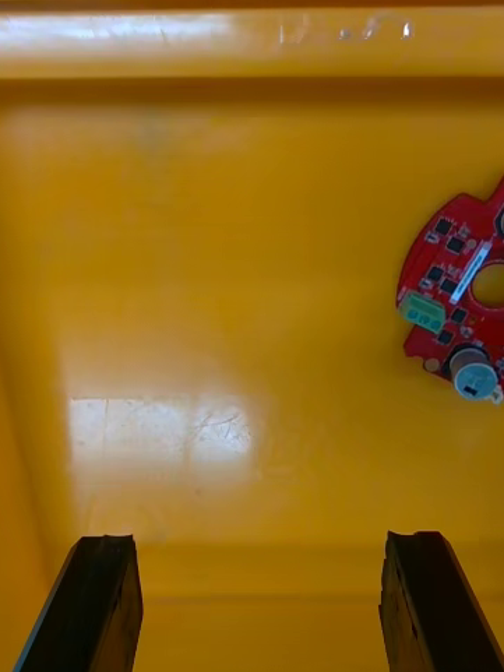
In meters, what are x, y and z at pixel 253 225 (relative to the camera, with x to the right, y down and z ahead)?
(0.001, -0.043, 0.213)

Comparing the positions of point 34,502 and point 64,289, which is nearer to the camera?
point 64,289

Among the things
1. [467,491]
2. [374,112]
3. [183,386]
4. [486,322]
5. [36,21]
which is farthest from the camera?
[467,491]

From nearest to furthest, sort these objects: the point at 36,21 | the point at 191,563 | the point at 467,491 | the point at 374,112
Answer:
the point at 36,21 < the point at 374,112 < the point at 467,491 < the point at 191,563

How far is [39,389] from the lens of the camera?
9.92 inches

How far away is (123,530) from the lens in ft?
0.953

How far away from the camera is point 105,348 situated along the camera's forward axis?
9.49 inches

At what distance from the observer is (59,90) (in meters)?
0.191

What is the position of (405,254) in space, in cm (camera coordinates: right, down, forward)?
(6.2, -3.3, 21.7)

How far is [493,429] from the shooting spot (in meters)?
0.256

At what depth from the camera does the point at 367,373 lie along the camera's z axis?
24.4cm

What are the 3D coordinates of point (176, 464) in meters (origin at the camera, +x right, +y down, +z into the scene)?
(-0.036, 0.061, 0.270)

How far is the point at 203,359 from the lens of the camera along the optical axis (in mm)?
243

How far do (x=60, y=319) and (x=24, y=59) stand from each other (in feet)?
0.410

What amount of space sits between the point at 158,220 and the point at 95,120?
0.043 meters

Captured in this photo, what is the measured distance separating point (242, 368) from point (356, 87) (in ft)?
0.406

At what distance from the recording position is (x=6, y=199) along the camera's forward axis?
0.211 metres

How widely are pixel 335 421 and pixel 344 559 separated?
0.088 m

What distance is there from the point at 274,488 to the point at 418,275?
126 millimetres

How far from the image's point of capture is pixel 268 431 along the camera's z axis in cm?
25.9

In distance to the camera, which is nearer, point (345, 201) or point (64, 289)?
point (345, 201)

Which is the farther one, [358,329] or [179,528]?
[179,528]

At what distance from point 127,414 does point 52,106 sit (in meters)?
0.135
